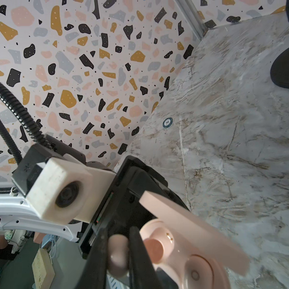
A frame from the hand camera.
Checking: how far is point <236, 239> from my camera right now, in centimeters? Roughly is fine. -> About 34 cm
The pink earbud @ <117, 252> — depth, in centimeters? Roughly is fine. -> About 8 cm
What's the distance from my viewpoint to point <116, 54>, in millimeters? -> About 620 mm
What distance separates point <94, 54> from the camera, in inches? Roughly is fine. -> About 23 in
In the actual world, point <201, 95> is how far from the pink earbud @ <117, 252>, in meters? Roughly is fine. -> About 0.55 m
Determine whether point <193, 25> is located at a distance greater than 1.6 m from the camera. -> No
